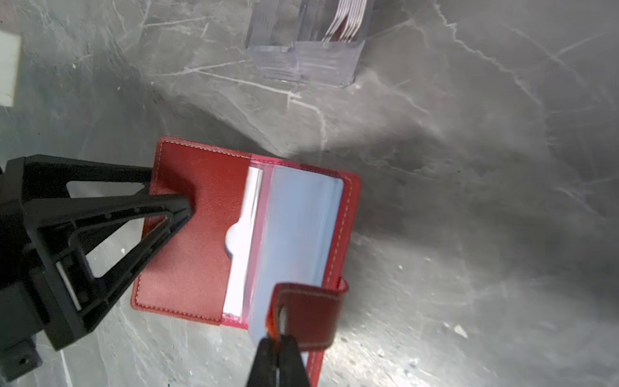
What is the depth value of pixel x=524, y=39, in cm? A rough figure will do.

~16 centimetres

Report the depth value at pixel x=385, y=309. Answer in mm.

~182 millimetres

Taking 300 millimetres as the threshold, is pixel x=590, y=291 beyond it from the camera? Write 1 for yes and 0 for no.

0

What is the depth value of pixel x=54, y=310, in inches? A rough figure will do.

~5 inches

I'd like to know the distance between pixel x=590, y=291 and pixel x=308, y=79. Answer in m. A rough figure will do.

~0.16 metres

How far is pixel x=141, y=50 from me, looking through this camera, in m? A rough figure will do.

~0.25 metres

